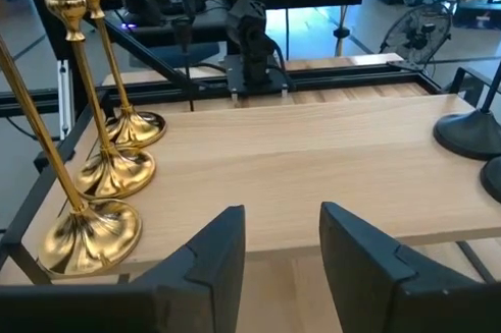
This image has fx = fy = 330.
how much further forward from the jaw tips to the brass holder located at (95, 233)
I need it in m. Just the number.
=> 0.093
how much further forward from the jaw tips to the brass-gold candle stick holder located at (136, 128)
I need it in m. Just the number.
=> 0.217
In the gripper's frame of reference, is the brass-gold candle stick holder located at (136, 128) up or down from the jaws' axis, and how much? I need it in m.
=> 0.030 down
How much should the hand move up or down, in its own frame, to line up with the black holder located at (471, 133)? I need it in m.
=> 0.027 down
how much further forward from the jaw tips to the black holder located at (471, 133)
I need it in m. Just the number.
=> 0.191
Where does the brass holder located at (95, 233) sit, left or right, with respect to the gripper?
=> left
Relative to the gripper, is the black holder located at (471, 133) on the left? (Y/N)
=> N
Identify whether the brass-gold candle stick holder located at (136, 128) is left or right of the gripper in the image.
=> left
